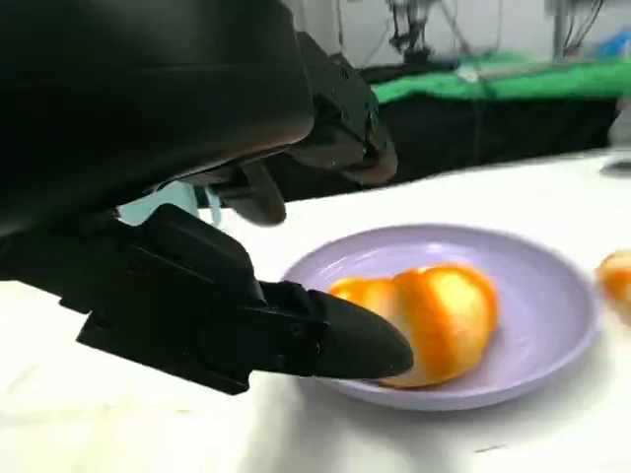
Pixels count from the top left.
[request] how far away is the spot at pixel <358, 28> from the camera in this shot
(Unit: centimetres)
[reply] 169.1 centimetres
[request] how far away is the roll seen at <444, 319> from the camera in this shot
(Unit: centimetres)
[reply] 18.8 centimetres
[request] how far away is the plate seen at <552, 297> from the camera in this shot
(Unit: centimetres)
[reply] 24.0 centimetres
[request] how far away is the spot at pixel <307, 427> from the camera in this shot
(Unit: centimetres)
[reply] 19.3 centimetres
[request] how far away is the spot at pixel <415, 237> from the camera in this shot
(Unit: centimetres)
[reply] 32.9 centimetres
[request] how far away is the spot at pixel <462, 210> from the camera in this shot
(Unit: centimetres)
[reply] 42.0 centimetres
